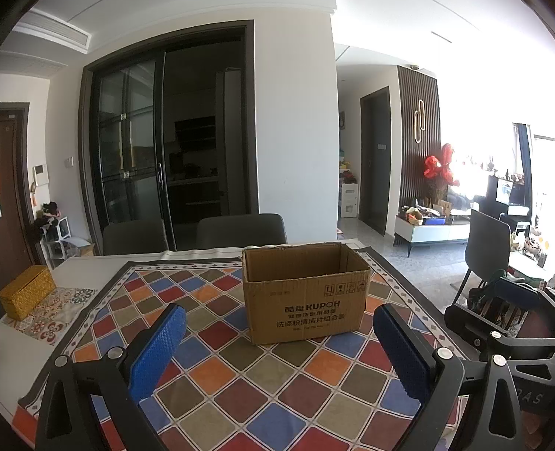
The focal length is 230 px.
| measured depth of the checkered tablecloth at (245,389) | 1.0 ft |
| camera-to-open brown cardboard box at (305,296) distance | 1.2 ft |
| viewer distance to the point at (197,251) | 2.9 ft |
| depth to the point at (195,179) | 11.1 ft |
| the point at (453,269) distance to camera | 6.4 ft |
